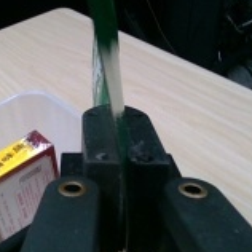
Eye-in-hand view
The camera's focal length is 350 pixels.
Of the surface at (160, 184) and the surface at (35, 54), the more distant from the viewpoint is the surface at (35, 54).
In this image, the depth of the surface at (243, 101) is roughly 48 cm.
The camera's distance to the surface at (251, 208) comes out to 36 cm.
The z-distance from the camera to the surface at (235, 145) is 42 cm.
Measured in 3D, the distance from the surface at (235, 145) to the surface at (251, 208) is 8 cm.
